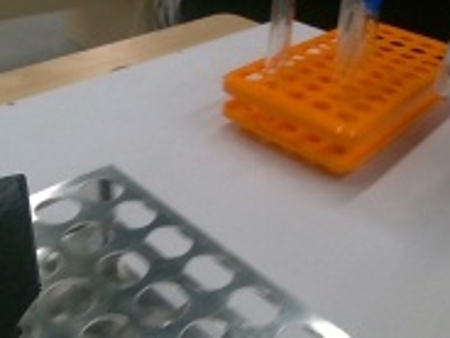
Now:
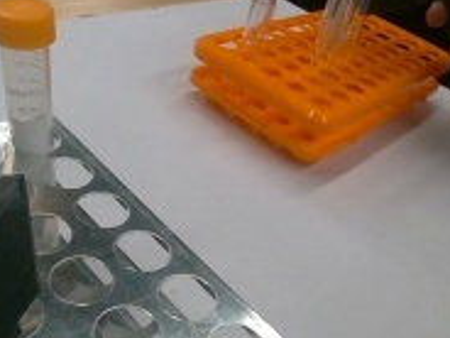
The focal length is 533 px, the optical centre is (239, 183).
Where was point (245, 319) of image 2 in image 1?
[305, 320]
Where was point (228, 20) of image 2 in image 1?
[250, 53]
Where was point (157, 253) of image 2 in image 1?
[221, 273]
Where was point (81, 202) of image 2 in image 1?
[149, 238]
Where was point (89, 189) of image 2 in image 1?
[154, 226]
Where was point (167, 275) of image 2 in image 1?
[233, 290]
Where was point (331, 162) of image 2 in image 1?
[365, 171]
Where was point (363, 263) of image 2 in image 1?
[408, 261]
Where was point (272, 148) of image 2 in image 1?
[307, 165]
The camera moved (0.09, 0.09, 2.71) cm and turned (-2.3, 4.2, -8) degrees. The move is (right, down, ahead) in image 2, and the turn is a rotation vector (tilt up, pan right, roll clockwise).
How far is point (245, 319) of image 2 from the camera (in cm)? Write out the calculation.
Same point in image 1: (305, 320)
Lens distortion: small
Without the rotation = (305, 320) rotated by (2.3, -4.2, 8) degrees = (247, 302)
Parallax in y = 302 - 319 = -17 px
Pixels from centre = 302 - 183 = 119 px
Depth = (focal length * move down - pixels from centre * move ahead) / parallax = (533 * 0.09 - 119 * 2.71) / (-17) = (47.97 - 322.49) / (-17) = -274.52 / (-17) = 16.1 cm
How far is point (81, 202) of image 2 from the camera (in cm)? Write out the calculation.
Same point in image 1: (149, 238)
Lens distortion: small
Without the rotation = (149, 238) rotated by (2.3, -4.2, 8) degrees = (103, 201)
Parallax in x = 103 - 81 = 22 px
Pixels from centre = 103 - 239 = -136 px
Depth = (focal length * move right - pixels from centre * move ahead) / parallax = (533 * 0.09 - (-136) * 2.71) / 22 = (47.97 - (-368.56)) / 22 = 416.53 / 22 = 18.9 cm
